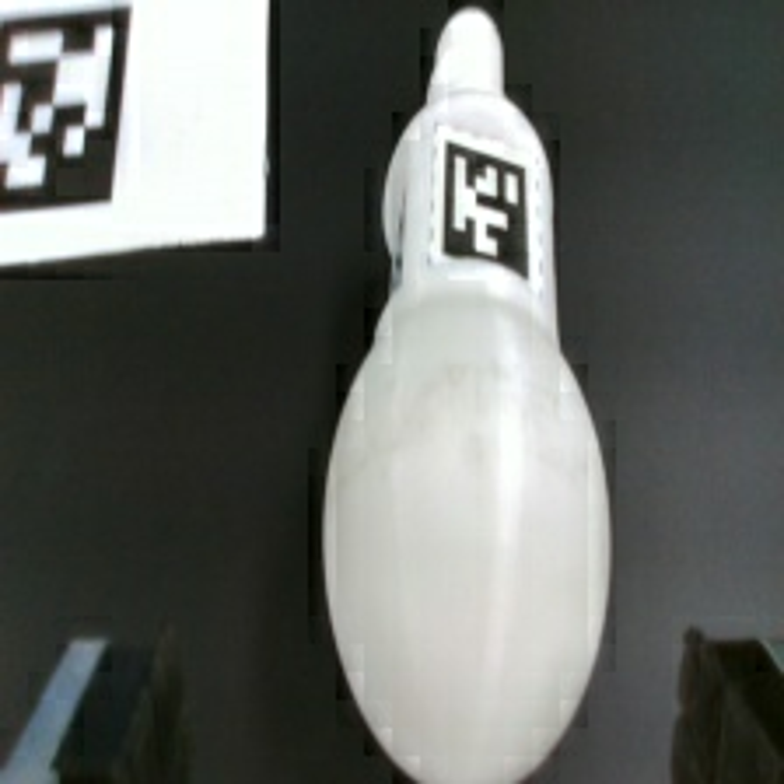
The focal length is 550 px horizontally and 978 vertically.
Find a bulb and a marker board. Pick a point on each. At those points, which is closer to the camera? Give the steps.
Bulb: pixel (456, 491), depth ≈ 9.4 cm
Marker board: pixel (124, 124), depth ≈ 18.8 cm
Comparison: 9.4 < 18.8
Closer: bulb
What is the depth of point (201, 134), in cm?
18.6
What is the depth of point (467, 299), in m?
0.110
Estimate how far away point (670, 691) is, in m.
0.141
